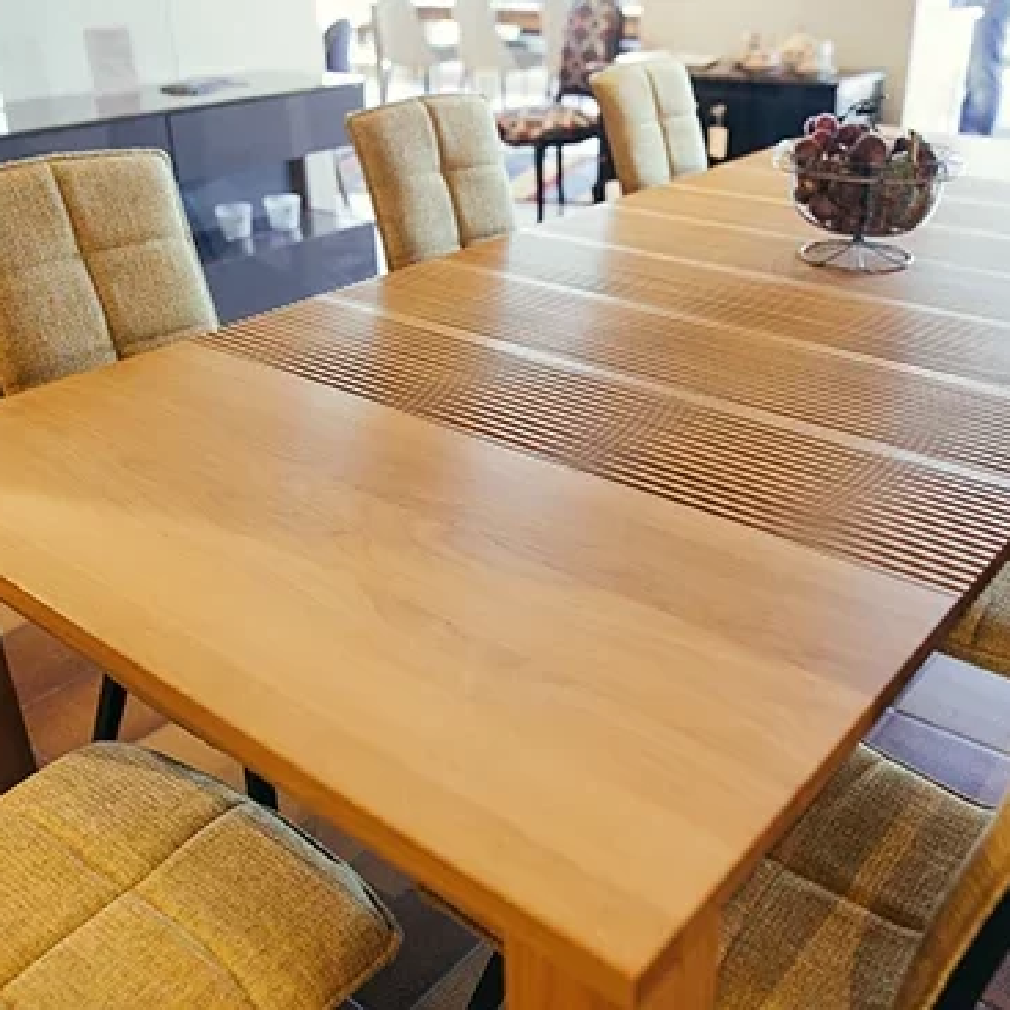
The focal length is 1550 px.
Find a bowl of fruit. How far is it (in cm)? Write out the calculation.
Location: (862, 191)
Endpoints: (777, 166), (934, 210)
Span in pixels = sqrt((934 - 777)**2 + (210 - 166)**2) = 163 px
Real span ~ 28.4 cm
Depth = focal length * real span / span in pixels = 1550 * 28.4 / 163 = 270.1 cm
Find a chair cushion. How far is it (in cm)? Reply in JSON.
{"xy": [70, 262], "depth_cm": 240.9}
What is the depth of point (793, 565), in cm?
179.7
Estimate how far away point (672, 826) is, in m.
1.480
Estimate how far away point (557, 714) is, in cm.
159.5
